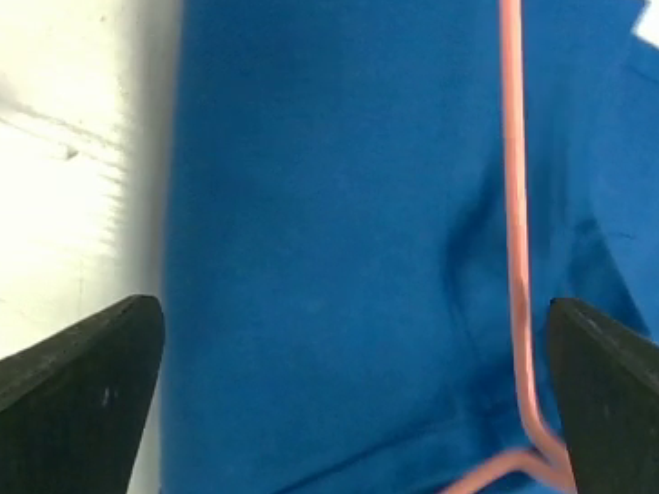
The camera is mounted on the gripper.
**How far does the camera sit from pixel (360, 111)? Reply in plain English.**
The distance between the lens and pixel (360, 111) is 21.3 centimeters.

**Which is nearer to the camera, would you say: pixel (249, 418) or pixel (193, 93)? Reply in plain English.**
Weighing pixel (249, 418) against pixel (193, 93) for camera distance, the nearer is pixel (193, 93).

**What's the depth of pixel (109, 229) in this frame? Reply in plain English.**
Pixel (109, 229) has a depth from the camera of 22.8 centimeters.

